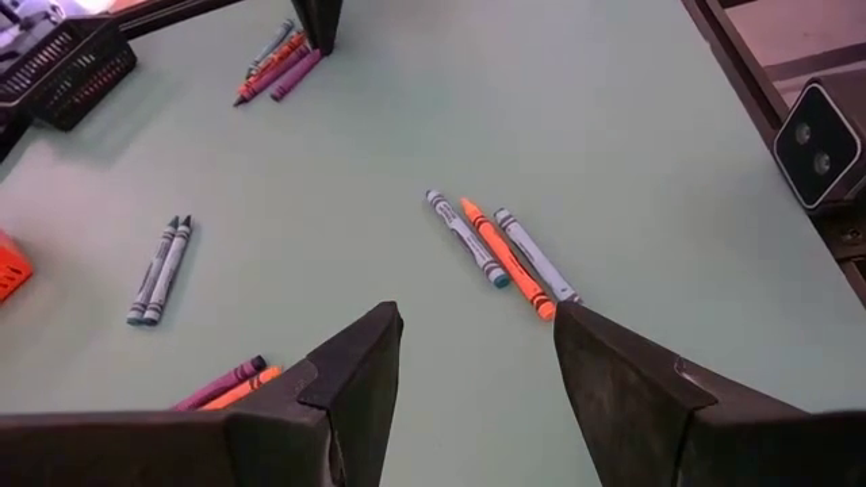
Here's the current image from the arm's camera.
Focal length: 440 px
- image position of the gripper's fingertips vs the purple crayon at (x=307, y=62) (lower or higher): lower
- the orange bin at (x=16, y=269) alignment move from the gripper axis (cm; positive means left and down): (+36.4, +8.5)
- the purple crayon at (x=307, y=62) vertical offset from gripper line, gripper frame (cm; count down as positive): -8.1
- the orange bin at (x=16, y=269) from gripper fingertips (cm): 44.4
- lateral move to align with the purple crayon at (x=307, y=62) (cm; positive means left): +13.4
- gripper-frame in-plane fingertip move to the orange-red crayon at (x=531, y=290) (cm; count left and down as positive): (-3.7, +3.9)
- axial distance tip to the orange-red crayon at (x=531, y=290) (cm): 10.4
